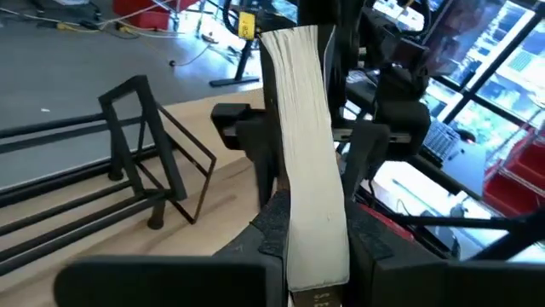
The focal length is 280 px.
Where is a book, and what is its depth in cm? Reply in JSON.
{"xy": [295, 47], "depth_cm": 10.4}
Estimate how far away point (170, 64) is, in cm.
311.3
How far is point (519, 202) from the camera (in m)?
2.40
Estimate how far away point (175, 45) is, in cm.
351.7
